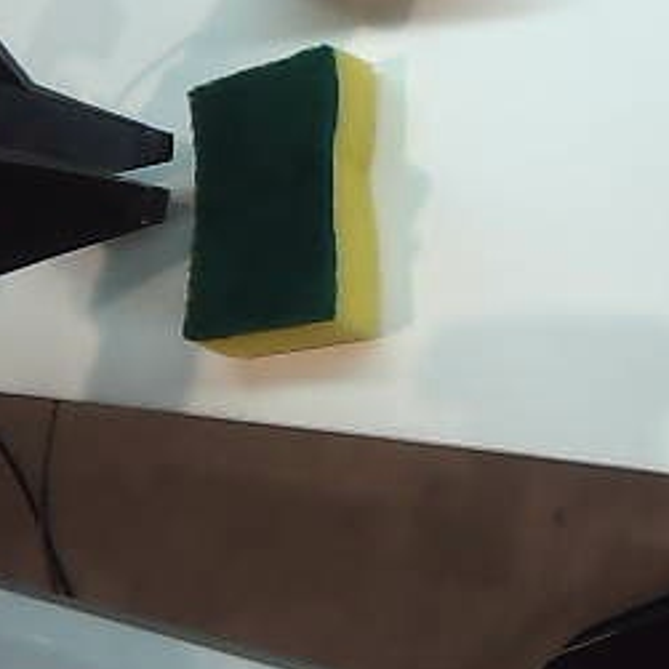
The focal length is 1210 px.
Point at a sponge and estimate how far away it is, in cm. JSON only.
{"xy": [286, 251], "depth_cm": 42.8}
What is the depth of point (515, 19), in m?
0.426
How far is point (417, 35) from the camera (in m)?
0.451
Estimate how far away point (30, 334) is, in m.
0.551
